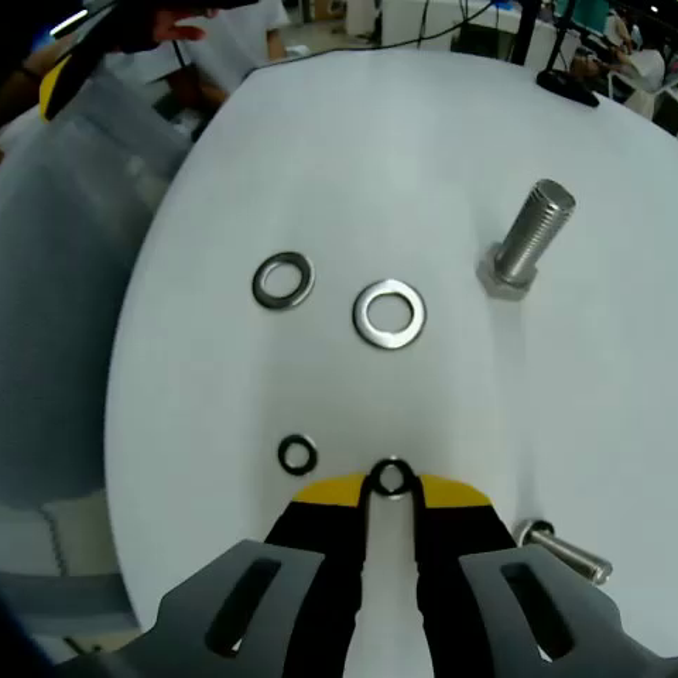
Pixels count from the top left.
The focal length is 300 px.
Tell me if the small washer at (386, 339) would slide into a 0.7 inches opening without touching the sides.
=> no
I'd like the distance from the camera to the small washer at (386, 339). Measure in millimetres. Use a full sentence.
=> The z-distance from the camera to the small washer at (386, 339) is 140 millimetres.
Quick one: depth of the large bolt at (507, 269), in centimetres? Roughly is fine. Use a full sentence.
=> From the viewpoint of this photo, the large bolt at (507, 269) is 14 centimetres away.
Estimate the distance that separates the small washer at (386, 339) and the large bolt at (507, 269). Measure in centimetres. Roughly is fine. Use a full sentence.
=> The distance of the small washer at (386, 339) from the large bolt at (507, 269) is about 7 centimetres.
